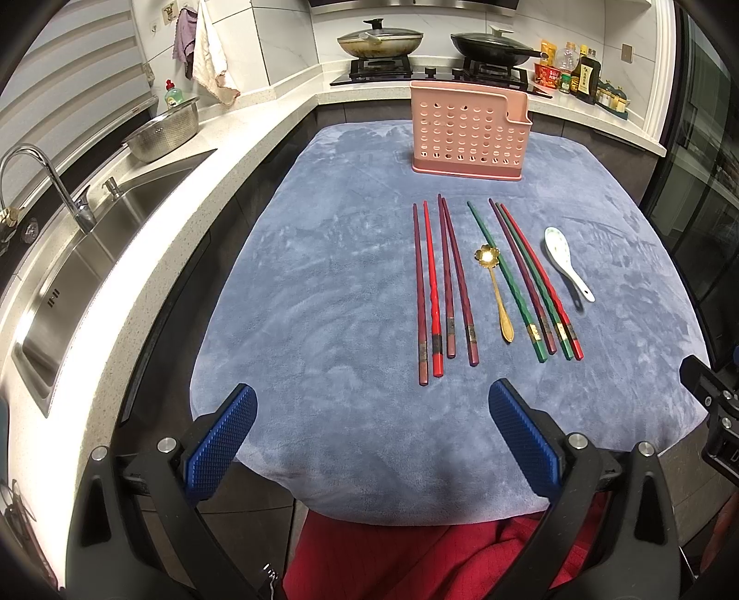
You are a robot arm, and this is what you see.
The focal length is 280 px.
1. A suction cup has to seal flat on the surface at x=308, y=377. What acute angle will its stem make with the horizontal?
90 deg
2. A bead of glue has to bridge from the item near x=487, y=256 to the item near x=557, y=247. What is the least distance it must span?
6.9 cm
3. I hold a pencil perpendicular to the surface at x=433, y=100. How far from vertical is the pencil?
90 deg
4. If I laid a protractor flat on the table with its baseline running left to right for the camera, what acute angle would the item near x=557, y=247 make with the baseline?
83 deg
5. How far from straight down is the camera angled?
35 deg
